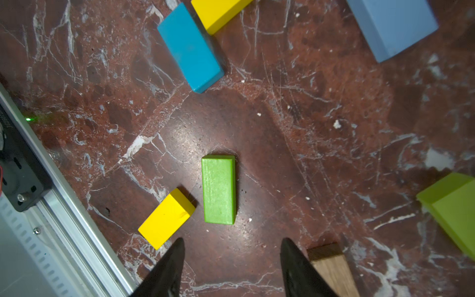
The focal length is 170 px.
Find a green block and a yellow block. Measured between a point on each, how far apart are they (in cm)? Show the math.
Green block: pixel (218, 167), depth ≈ 15.0 cm
Yellow block: pixel (175, 208), depth ≈ 16.7 cm
Difference across the image ≈ 5.9 cm
Depth difference = 16.7 - 15.0 = 1.7 cm
Straight-line distance = sqrt(difference across the image^2 + depth difference^2) = sqrt(5.9^2 + 1.7^2) = 6.1 cm
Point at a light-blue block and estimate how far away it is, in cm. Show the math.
Location: (182, 35)
Edges: (174, 58), (206, 39)
Size in pixels = sqrt((206 - 174)^2 + (58 - 39)^2) = 37 px
Actual size ≈ 3.1 cm
Depth = focal length * actual size / size in pixels = 170 * 3.1 / 37 = 14.2 cm
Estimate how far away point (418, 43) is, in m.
0.12
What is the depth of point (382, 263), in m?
0.15
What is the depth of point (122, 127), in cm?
18.0
